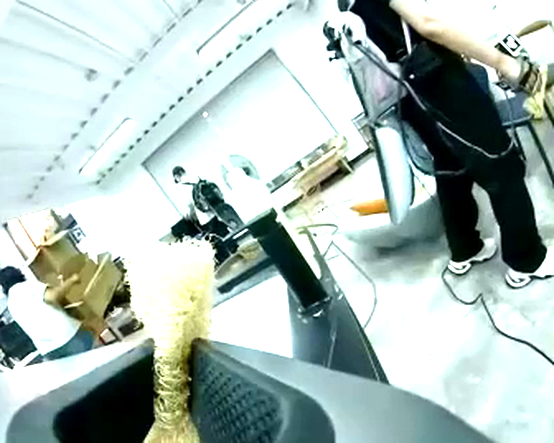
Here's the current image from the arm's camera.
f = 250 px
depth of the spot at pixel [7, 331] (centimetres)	175
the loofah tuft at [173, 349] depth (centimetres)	9
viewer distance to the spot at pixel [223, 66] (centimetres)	427
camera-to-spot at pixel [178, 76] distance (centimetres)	354
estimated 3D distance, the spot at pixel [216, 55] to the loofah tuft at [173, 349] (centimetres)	483
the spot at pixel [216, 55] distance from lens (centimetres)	382
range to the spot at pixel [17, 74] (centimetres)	116
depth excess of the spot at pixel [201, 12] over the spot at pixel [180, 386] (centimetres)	229
